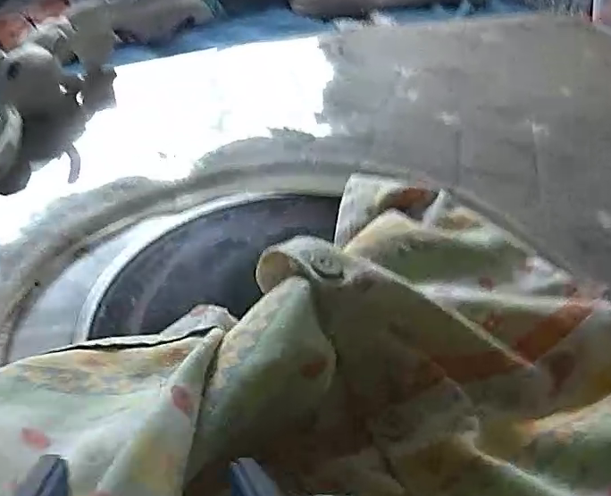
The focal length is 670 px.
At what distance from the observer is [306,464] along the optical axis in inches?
8.66

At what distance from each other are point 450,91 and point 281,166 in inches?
7.60

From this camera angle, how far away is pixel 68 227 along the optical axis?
339 millimetres

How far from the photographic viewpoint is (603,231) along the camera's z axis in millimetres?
377

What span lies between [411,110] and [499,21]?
0.963 feet

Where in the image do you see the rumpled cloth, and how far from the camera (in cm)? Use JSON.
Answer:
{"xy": [459, 362], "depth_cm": 25.2}

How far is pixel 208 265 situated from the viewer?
0.328 metres

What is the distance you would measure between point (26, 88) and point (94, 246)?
163 millimetres

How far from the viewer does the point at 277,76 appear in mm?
513

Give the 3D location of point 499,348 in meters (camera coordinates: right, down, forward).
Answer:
(0.080, 0.038, 0.259)

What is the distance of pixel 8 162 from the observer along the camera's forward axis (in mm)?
376

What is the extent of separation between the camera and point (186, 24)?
1531 millimetres

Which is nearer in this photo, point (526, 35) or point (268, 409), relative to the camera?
point (268, 409)

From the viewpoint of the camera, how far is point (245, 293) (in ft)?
1.026

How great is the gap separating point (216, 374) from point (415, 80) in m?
0.392

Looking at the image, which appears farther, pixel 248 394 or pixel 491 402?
pixel 491 402

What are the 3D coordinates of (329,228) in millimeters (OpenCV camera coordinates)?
(13, -11, 359)

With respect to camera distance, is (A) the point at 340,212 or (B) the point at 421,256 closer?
(B) the point at 421,256
